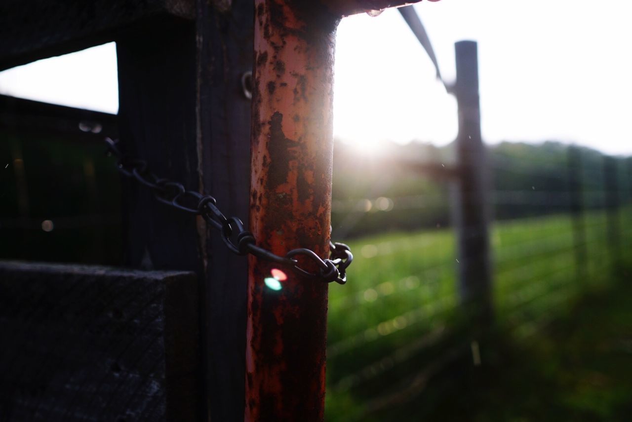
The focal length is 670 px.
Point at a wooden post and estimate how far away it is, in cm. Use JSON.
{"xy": [471, 189], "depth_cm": 328.2}
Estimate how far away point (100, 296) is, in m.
1.284
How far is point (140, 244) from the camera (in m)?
1.329
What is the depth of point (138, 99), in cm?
131.1
